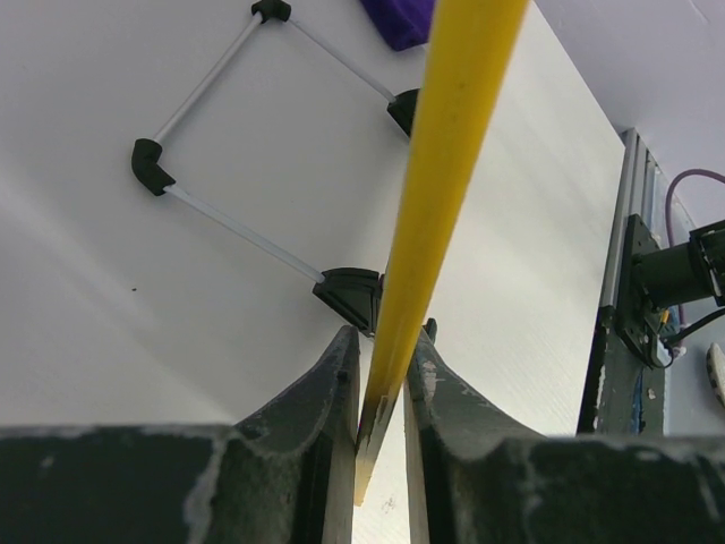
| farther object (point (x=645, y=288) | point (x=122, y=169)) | Point (x=645, y=288) |
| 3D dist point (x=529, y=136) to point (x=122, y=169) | 15.3 in |
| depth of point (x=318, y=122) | 11.8 in |
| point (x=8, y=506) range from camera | 1.3 in |
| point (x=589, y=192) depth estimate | 21.1 in |
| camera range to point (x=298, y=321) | 9.8 in |
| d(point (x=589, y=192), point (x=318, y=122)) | 14.5 in |
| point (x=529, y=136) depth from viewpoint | 18.9 in |
